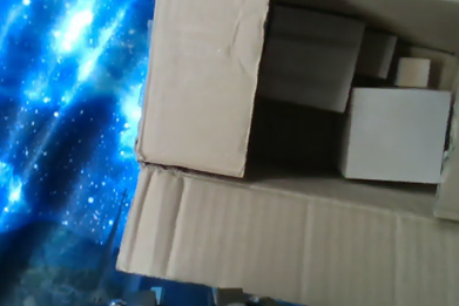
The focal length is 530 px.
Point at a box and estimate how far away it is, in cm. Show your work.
Position in the image: (396, 126)
Edges: (392, 181), (398, 88)
Size in pixels = √((398 − 392)² + (181 − 88)²) = 93 px
True size ≈ 5.9 cm
Distance = focal length × true size ÷ size in pixels = 530 × 5.9 ÷ 93 = 33.6 cm
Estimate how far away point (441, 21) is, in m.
0.298
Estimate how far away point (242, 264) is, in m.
0.267
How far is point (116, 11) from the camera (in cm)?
39.9
